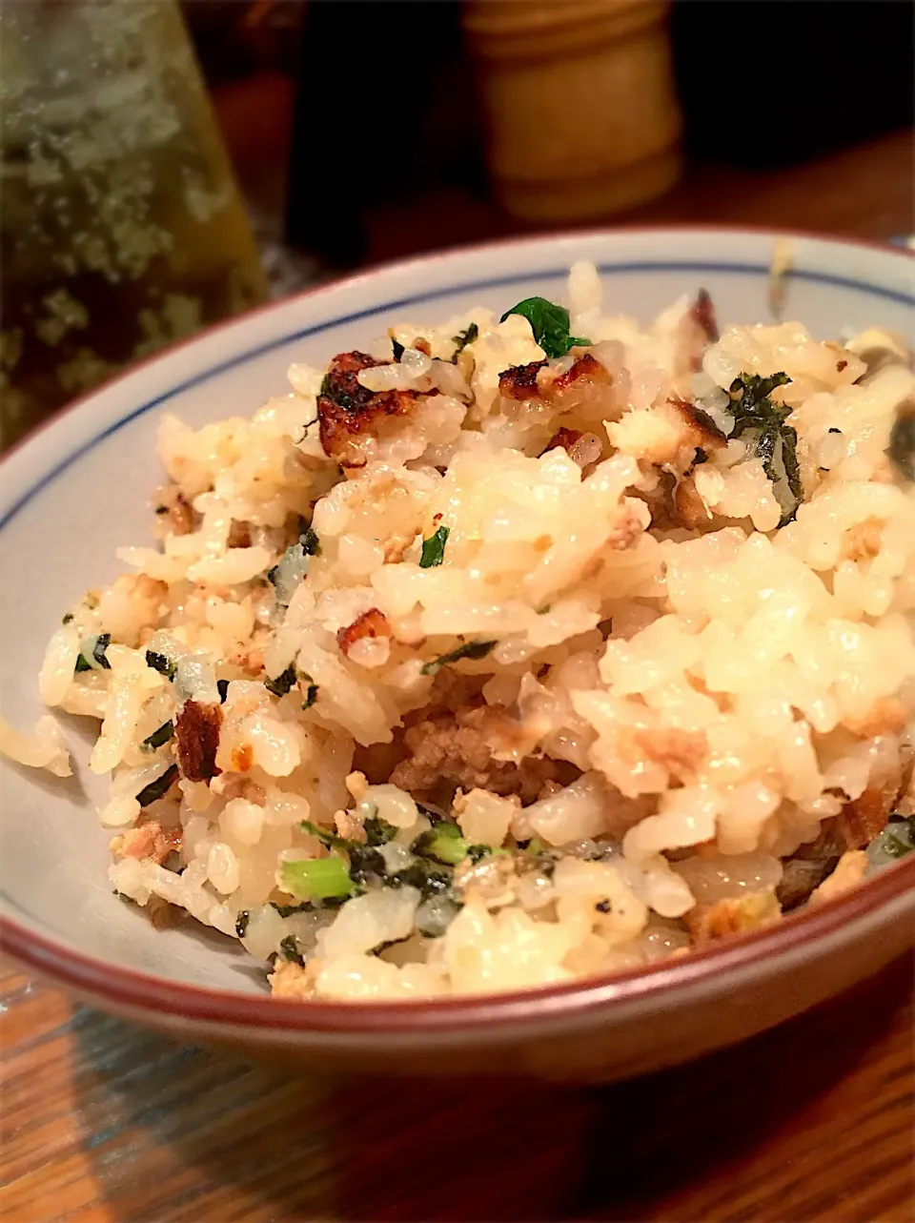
The distance from point (437,840) to the green leafy vegetable located at (768,432) is 70mm.
Seen from the camera, the green leafy vegetable located at (768,432) lies at a depth of 223mm.
Relative to the camera, point (574,645) sits at a depth of 202mm.
